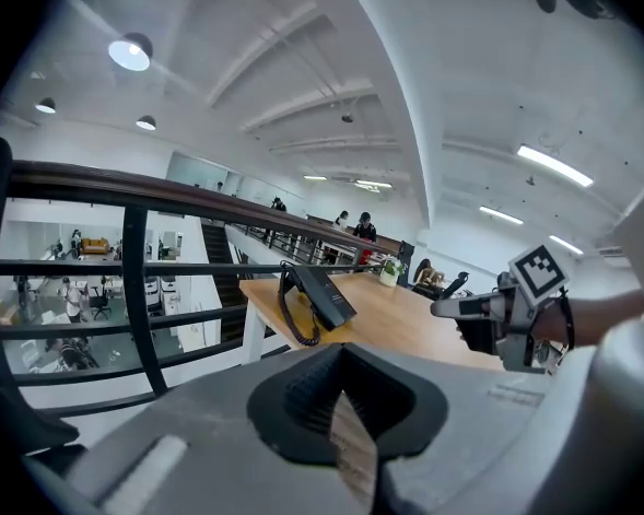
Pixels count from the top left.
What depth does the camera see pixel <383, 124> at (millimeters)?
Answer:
Depth: 2742 millimeters.
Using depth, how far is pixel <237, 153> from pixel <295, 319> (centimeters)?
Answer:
Around 678.4 centimeters.
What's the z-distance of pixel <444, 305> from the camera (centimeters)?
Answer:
Roughly 20.6 centimeters from the viewpoint.
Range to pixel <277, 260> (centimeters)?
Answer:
Estimated at 378.7 centimeters.
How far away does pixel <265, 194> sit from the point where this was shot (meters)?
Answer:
Estimated at 6.194 meters.
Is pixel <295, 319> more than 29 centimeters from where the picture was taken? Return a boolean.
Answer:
true
